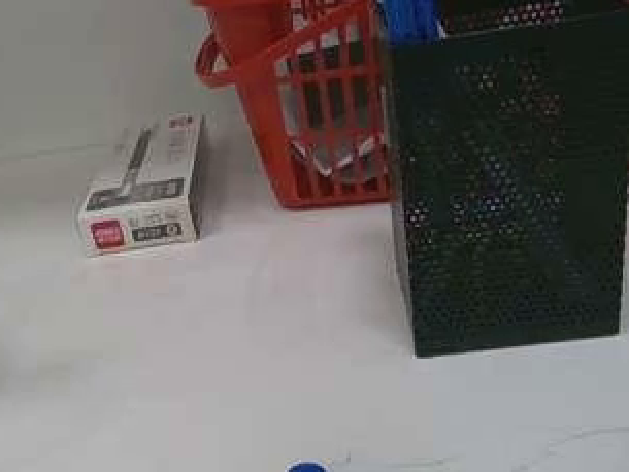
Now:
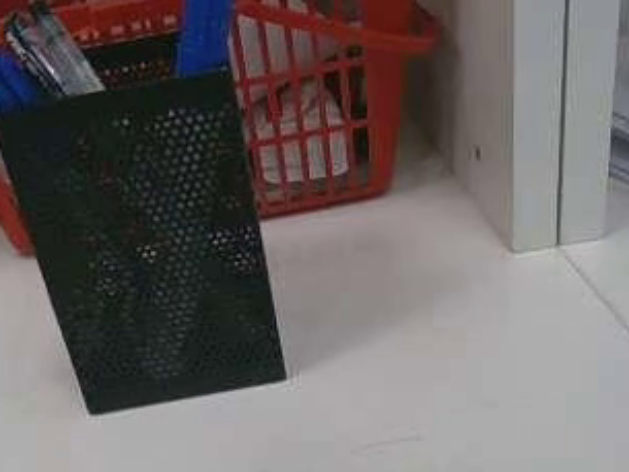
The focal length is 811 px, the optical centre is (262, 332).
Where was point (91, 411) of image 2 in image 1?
[419, 353]
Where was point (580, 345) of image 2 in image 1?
out of view
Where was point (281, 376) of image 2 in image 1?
[613, 330]
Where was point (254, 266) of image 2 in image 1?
[609, 218]
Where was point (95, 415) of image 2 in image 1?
[422, 357]
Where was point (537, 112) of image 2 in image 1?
out of view
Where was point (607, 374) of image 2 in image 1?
out of view
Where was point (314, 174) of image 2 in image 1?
hidden
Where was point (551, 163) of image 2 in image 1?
out of view
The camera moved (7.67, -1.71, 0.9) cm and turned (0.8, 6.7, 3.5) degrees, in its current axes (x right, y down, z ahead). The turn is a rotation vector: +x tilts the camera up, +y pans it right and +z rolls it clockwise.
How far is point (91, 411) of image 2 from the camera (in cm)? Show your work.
In image 1: (419, 353)
Lens distortion: small
Corrected for the turn = (419, 353) rotated by (-0.8, -6.7, -3.5) degrees = (324, 357)
Disparity in x = 324 − 91 = 233 px
Pixels from centre = 324 − 262 = 62 px
Depth = (focal length × move right − pixels from centre × move ahead) ÷ disparity = (811 × 7.67 − 62 × 0.9) ÷ 233 = (6220.37 − 55.8) ÷ 233 = 6164.57 ÷ 233 = 26.5 cm
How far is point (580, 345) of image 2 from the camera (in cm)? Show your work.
In image 1: out of view, so can't triangulate
Depth ≈ 26.4 cm
